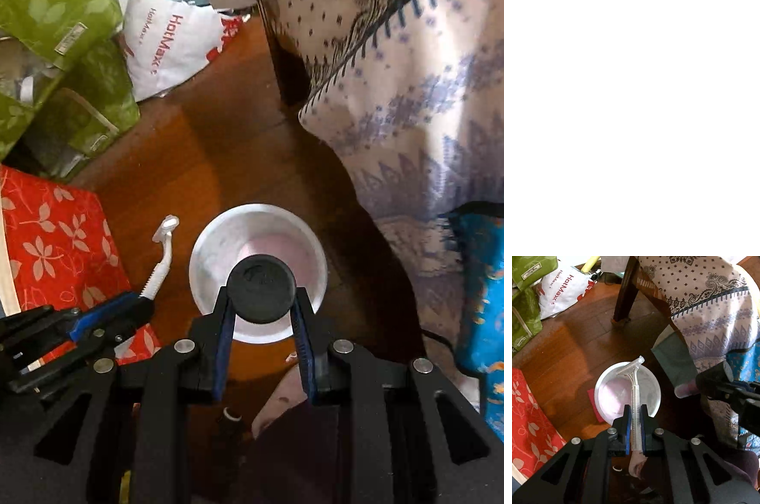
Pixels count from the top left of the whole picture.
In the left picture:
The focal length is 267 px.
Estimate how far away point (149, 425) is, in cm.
4.5
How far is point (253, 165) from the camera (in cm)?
56.3
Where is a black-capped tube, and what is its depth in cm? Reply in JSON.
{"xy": [261, 291], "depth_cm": 11.1}
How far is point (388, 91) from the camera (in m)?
0.111
